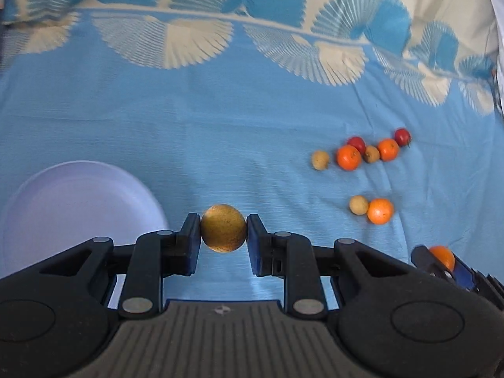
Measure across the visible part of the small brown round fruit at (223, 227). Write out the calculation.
Physical size ≈ 2.3 cm
Edge pixels: (223, 204), (223, 252)
Size in the image = 252 − 204 = 48 px
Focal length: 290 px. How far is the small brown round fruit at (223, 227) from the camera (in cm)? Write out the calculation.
Distance from the camera = focal length × physical size ÷ size in the image = 290 × 2.3 ÷ 48 = 13.9 cm
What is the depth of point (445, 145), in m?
0.49
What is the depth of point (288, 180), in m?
0.38
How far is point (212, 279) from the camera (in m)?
0.29
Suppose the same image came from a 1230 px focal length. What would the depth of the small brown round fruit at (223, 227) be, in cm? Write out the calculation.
Distance from the camera = focal length × physical size ÷ size in the image = 1230 × 2.3 ÷ 48 = 58.9 cm
